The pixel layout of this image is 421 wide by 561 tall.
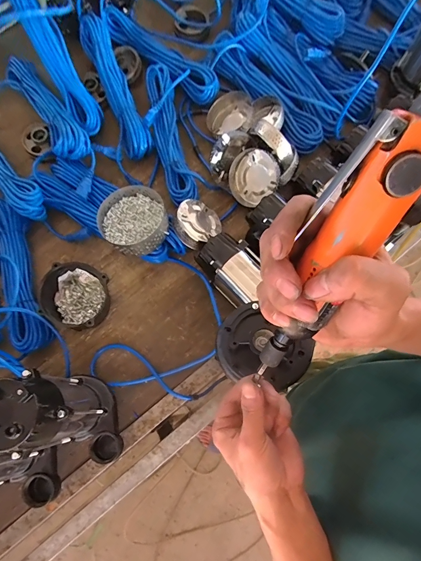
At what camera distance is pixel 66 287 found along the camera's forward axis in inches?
25.44

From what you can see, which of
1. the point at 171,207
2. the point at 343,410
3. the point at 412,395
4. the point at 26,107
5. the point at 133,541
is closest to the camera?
the point at 412,395

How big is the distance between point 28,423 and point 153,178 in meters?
0.599

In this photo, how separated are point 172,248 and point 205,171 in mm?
218

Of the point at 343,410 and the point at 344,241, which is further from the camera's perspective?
the point at 343,410

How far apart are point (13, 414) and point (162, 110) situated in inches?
28.03

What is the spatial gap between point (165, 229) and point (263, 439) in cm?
46.2

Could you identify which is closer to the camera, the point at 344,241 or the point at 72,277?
the point at 344,241

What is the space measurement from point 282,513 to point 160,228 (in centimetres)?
51.2

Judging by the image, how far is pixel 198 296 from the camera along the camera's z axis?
25.90 inches

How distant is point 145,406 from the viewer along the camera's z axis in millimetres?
571

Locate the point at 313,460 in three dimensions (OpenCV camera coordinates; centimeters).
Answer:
(12.6, 21.9, 32.7)

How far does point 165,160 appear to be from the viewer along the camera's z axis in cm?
75.6

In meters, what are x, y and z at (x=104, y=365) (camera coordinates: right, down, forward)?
(-0.218, 0.182, 0.599)

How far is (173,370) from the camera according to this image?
1.939 ft

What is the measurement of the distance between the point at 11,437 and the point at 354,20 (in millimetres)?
1144

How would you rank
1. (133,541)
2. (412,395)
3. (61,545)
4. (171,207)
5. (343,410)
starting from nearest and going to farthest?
1. (412,395)
2. (343,410)
3. (61,545)
4. (171,207)
5. (133,541)

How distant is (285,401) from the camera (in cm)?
29.4

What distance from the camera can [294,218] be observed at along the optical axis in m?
0.190

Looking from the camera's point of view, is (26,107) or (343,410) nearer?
(343,410)

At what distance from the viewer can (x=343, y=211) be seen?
18.4cm

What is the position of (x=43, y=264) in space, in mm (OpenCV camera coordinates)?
(-376, -25, 704)

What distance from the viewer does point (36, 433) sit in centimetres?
32.8
